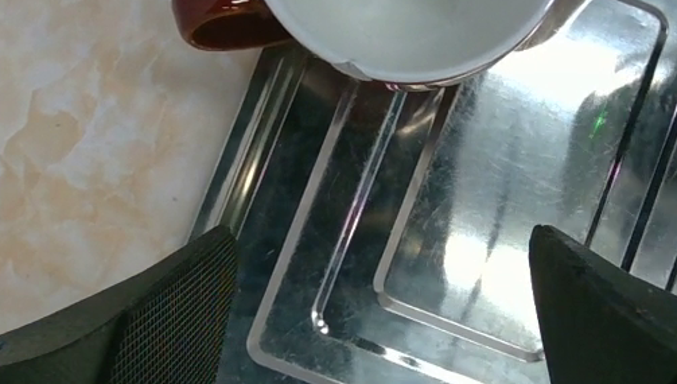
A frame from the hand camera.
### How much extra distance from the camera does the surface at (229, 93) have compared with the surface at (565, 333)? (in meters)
0.15 metres.

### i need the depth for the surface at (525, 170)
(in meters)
0.27 metres.

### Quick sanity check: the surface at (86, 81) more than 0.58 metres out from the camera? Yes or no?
No.

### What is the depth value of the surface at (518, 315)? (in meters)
0.27 metres.

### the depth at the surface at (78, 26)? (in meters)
0.28 metres.

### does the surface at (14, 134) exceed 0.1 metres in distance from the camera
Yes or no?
Yes.

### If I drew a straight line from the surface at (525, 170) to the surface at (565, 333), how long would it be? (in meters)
0.16 metres.

